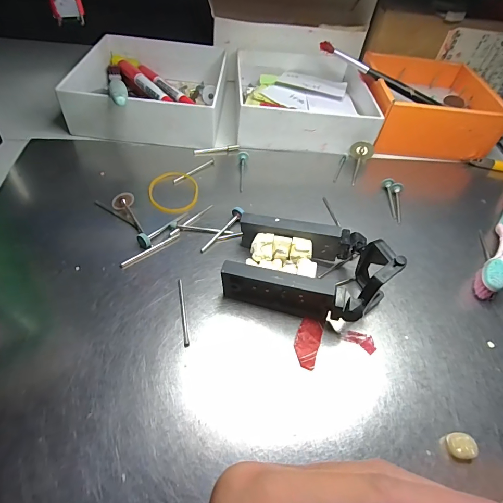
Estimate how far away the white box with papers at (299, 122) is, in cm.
34.6
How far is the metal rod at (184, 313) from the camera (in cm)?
19.5
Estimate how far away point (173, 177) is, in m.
0.26
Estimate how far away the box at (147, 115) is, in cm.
32.9
